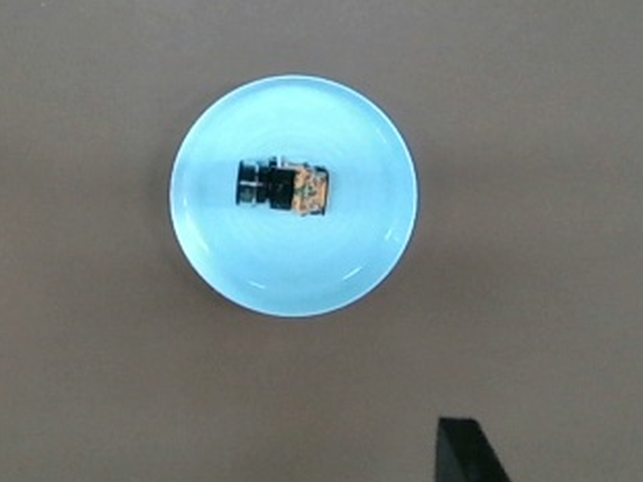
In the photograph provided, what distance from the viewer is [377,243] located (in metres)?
0.62

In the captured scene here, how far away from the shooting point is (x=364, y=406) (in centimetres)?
66.5

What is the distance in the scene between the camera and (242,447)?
26.33 inches

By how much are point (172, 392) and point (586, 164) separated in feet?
1.21

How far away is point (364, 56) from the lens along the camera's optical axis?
0.59 m

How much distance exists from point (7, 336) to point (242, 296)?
194mm

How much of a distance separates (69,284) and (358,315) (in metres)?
0.23

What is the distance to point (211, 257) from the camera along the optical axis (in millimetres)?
619

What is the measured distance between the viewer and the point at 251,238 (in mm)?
622

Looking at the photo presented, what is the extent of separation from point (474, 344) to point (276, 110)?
0.797 feet

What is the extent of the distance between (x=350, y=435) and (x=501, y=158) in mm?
252

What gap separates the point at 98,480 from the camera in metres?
0.67

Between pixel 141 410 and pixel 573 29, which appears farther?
pixel 141 410

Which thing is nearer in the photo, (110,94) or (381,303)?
(110,94)

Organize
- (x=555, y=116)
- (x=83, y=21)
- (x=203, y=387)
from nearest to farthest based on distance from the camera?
(x=83, y=21)
(x=555, y=116)
(x=203, y=387)

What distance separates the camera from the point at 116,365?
645 mm

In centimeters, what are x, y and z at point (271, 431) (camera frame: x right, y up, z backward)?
(-4.1, -15.2, -66.6)

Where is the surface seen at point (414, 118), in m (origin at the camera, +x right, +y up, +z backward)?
(0.070, 0.093, -0.608)

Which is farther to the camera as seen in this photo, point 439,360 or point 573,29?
point 439,360

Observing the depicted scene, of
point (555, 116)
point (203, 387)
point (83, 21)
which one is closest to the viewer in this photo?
point (83, 21)

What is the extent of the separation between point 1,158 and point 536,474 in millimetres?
497

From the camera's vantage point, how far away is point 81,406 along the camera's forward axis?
653 millimetres

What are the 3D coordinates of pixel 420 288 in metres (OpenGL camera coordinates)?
(0.076, -0.036, -0.642)
